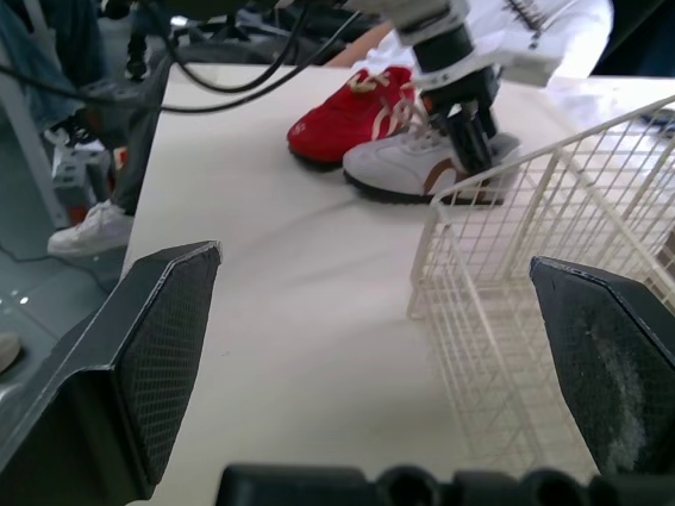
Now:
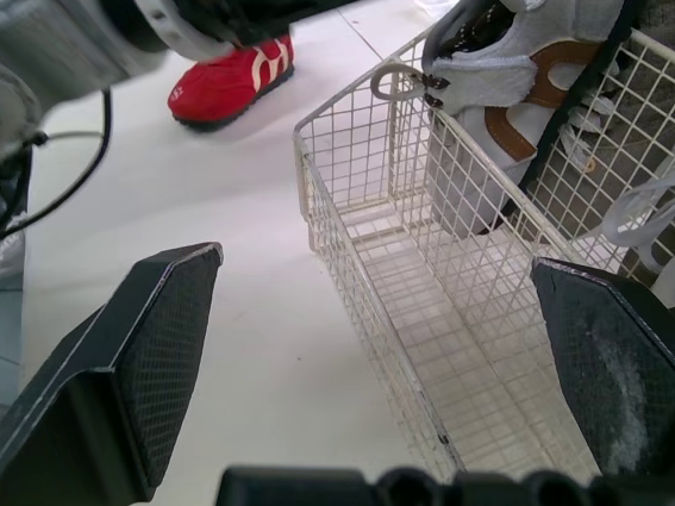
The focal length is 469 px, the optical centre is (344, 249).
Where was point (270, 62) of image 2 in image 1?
[392, 118]
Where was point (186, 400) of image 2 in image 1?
on the gripper
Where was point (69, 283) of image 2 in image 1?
hidden
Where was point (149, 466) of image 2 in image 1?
on the gripper
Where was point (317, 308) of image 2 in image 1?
[406, 383]
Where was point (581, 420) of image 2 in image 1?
on the gripper
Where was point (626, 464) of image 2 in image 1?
on the gripper
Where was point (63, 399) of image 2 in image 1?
on the gripper
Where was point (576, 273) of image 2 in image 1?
on the gripper
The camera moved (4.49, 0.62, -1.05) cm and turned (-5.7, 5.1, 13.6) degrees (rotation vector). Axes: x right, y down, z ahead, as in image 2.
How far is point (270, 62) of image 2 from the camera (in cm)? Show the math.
Same point in image 1: (392, 118)
Lens distortion: small
With the camera's turn undone = (392, 118) rotated by (5.7, -5.1, -13.6) degrees = (313, 64)
Parallax in x = 313 - 270 = 43 px
Pixels from centre = 313 - 344 = -31 px
Depth = (focal length · move right - pixels from centre · move ahead) / parallax = (469 · 4.49 - (-31) · (-1.05)) / 43 = (2105.81 - 32.55) / 43 = 2073.26 / 43 = 48.2 cm
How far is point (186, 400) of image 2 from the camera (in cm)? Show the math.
Same point in image 1: it moves with the camera, so can't triangulate
Depth by eye ≈ 7.8 cm
